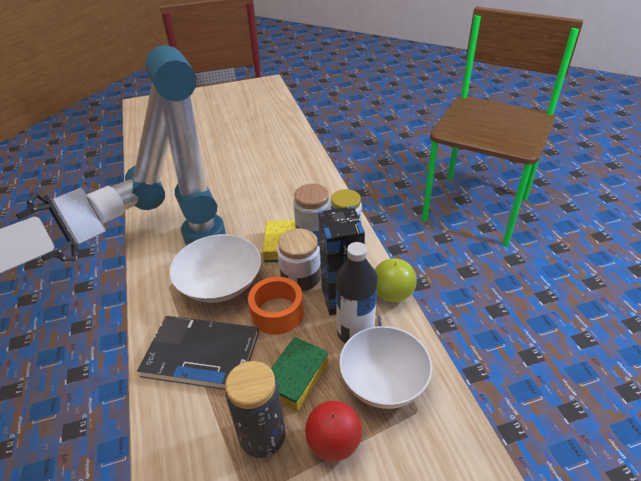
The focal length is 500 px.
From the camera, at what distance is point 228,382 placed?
0.657 meters

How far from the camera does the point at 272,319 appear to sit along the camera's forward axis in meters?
0.873

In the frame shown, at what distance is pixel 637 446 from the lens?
153.3 cm

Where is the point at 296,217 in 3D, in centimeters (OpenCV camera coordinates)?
(-4.6, -4.5, 97.6)

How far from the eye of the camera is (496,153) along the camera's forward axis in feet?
6.436

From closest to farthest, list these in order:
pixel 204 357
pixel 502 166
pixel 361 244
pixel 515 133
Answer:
1. pixel 361 244
2. pixel 204 357
3. pixel 515 133
4. pixel 502 166

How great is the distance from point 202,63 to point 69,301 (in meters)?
1.257

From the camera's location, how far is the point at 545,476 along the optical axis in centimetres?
147.5

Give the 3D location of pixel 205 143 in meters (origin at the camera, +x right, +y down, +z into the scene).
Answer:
(-0.326, -0.274, 1.410)

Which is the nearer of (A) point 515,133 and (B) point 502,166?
(A) point 515,133

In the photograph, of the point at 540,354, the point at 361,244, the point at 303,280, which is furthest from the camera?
the point at 540,354

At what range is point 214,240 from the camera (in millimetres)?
1029

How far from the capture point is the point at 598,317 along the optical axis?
1907 mm

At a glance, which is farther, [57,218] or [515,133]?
[515,133]

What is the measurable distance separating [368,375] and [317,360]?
8.9cm

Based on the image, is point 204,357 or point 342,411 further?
point 204,357

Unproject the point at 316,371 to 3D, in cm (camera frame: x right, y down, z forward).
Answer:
(-0.7, 21.2, 80.4)

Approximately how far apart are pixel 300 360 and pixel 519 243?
1696mm

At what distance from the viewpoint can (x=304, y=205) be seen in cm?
94.3

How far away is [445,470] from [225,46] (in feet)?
7.203

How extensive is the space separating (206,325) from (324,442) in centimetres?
32.7

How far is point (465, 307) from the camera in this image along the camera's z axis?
196.4cm

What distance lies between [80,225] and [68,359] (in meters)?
1.091
